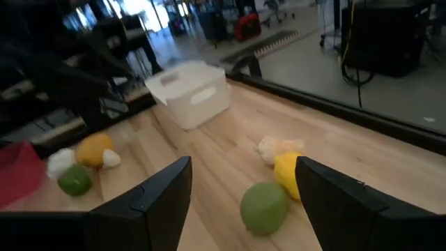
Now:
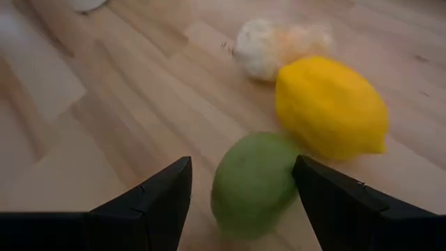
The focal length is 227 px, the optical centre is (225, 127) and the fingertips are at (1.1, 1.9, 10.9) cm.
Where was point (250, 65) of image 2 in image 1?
[263, 156]
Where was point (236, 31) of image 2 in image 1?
[259, 141]
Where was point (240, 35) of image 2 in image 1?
[260, 143]
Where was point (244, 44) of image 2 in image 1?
[261, 146]
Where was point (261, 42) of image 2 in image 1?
[269, 145]
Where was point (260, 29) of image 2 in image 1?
[269, 140]
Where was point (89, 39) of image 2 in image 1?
[186, 142]
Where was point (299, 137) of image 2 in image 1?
[281, 187]
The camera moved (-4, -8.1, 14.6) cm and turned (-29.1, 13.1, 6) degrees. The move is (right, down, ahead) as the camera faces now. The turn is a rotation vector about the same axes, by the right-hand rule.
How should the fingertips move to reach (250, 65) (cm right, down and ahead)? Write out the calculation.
Same point in image 1: (263, 156)
Lens distortion: small
With the camera's turn undone = (263, 156) rotated by (29.1, -13.1, -6) degrees = (207, 35)
Disparity in x = 207 - 250 = -43 px
Pixels from centre = 207 - 225 = -18 px
Depth = (focal length · move right - pixels from centre · move ahead) / disparity = (227 · (-4) - (-18) · 14.6) / (-43) = (-908 - (-262.8)) / (-43) = -645.2 / (-43) = 15.0 cm
Right of the camera = (x - centre x) · depth / focal length = (250 - 225) · 15.0 / 227 = 1.7 cm
Down from the camera = (y - centre y) · depth / focal length = (65 - 127) · 15.0 / 227 = -4.1 cm
Offset = (right, down, depth) - fingertips = (1.7, -4.1, 15.0) - (1.1, 1.9, 10.9) = (0.6, -6.0, 4.1) cm
Between the fingers? no
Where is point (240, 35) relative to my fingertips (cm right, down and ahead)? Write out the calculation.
Same point in image 1: (260, 143)
Lens distortion: small
With the camera's turn undone = (260, 143) rotated by (29.1, -13.1, -6) degrees = (203, 20)
Disparity in x = 203 - 240 = -37 px
Pixels from centre = 203 - 225 = -22 px
Depth = (focal length · move right - pixels from centre · move ahead) / disparity = (227 · (-4) - (-22) · 14.6) / (-37) = (-908 - (-321.2)) / (-37) = -586.8 / (-37) = 15.9 cm
Right of the camera = (x - centre x) · depth / focal length = (240 - 225) · 15.9 / 227 = 1.1 cm
Down from the camera = (y - centre y) · depth / focal length = (35 - 127) · 15.9 / 227 = -6.4 cm
Offset = (right, down, depth) - fingertips = (1.1, -6.4, 15.9) - (1.1, 1.9, 10.9) = (0.0, -8.3, 5.0) cm
Between the fingers? no
